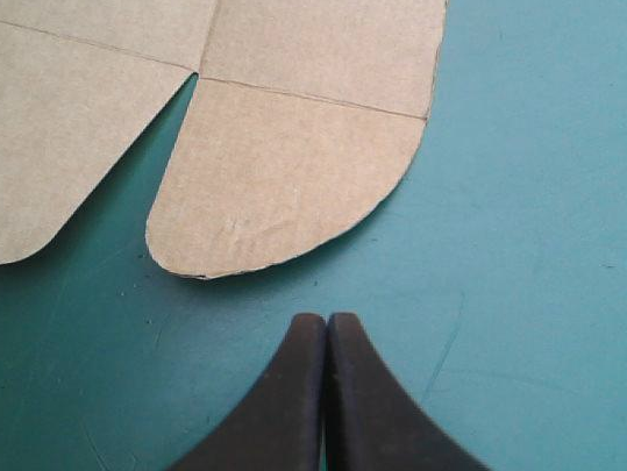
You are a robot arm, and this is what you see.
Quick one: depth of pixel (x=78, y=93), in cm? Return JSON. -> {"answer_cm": 22.3}
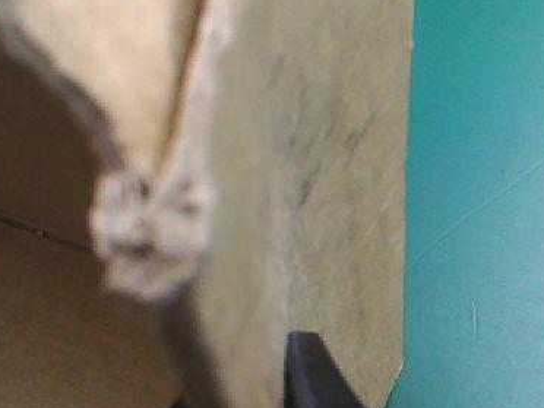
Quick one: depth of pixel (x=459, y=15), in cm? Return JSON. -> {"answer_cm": 29.9}
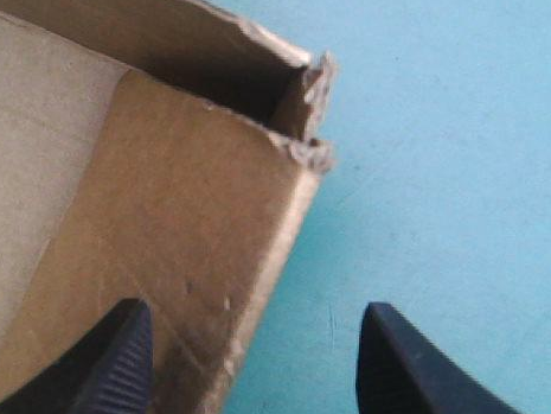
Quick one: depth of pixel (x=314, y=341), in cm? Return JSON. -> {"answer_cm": 22.4}
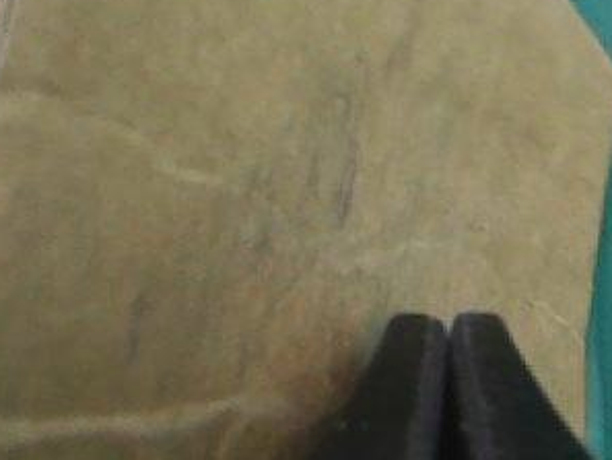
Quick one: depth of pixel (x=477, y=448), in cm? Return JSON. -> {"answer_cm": 9.0}
